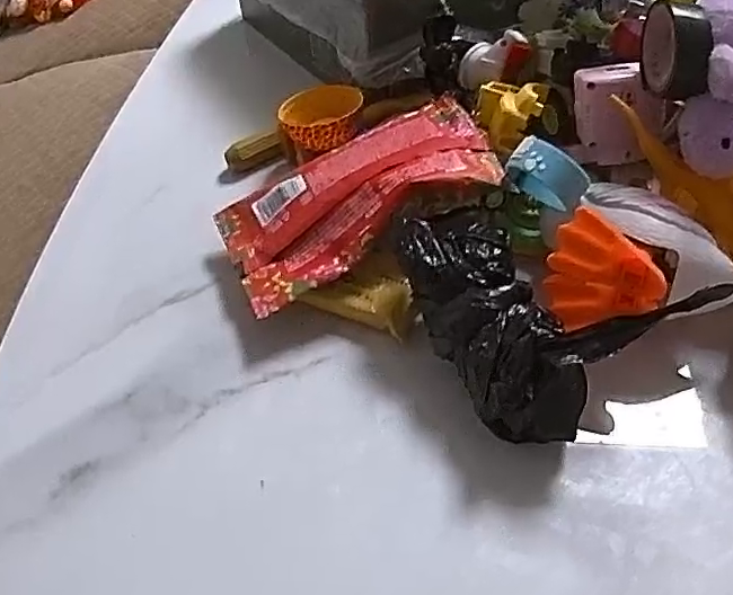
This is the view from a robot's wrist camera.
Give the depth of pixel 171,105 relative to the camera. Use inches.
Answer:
19.1 in
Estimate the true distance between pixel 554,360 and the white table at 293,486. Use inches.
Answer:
4.7 in
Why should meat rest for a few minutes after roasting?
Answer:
Resting lets the juices settle back through the meat so it stays moist when sliced.
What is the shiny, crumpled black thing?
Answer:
A black plastic bag
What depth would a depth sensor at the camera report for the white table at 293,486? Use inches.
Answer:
11.0 in
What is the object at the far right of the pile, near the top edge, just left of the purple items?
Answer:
It looks like a roll of dark tape.
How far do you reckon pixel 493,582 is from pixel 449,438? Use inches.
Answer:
2.6 in
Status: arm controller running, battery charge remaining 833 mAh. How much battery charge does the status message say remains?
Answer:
833 mAh
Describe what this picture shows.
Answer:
A pile of small colourful toys, wrappers and a crumpled black plastic bag sits on a white marble-patterned table.
